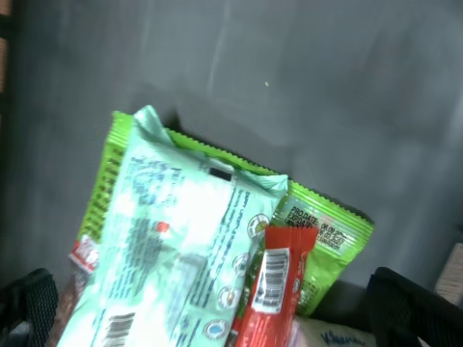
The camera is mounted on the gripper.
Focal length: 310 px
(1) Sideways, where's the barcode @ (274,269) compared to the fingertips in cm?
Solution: 3.0 centimeters right.
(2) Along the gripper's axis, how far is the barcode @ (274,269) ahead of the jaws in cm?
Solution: 4.5 centimeters.
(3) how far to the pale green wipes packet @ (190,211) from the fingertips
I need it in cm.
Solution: 5.1 centimeters.
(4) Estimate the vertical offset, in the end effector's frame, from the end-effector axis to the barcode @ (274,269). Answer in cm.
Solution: 3.5 centimeters down.
